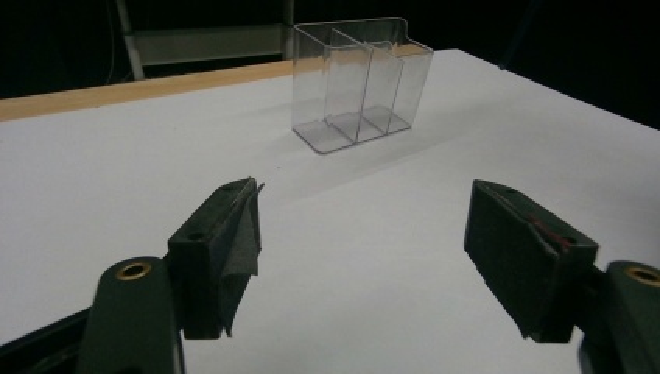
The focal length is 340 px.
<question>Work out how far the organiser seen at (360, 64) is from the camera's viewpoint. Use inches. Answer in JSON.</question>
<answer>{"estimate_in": 11.1}</answer>
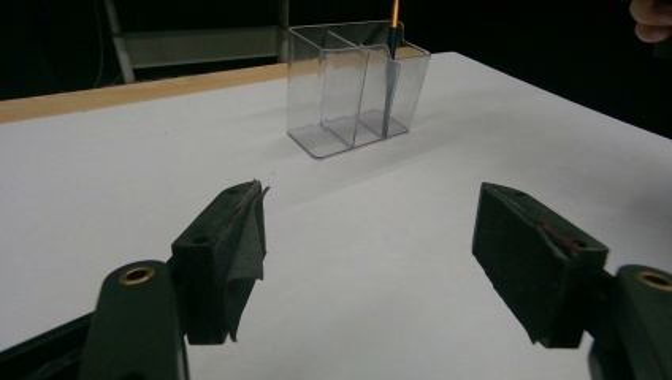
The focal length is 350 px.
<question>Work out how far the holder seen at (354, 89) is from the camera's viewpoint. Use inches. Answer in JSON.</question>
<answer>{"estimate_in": 11.7}</answer>
